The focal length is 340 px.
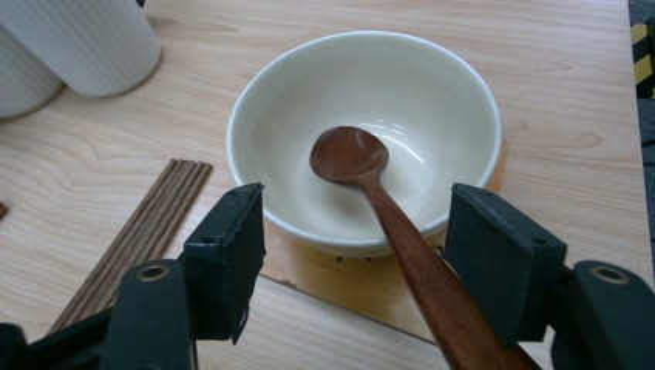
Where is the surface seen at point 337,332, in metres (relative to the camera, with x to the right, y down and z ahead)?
(0.006, 0.075, 0.171)

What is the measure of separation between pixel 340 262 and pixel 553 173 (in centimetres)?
13.9

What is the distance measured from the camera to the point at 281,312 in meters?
0.179

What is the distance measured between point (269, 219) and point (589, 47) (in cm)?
27.6

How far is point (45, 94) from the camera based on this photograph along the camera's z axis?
0.284 m

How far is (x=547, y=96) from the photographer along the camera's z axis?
229 millimetres

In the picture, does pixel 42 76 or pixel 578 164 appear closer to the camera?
pixel 578 164

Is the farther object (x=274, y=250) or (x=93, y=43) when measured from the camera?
(x=93, y=43)

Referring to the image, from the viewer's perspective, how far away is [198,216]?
215mm

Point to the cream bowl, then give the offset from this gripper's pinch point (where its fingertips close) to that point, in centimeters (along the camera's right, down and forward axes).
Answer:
(363,93), offset (1.4, -6.1, 8.8)

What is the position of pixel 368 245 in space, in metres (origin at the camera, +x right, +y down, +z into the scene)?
(0.013, 0.019, 0.102)

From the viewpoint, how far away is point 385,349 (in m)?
0.164

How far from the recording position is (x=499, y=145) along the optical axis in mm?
134

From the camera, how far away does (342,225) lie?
193 mm

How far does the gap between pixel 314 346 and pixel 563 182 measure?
16.9 cm

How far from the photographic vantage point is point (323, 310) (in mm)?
177

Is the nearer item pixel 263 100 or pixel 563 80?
pixel 263 100

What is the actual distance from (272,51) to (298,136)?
128 mm
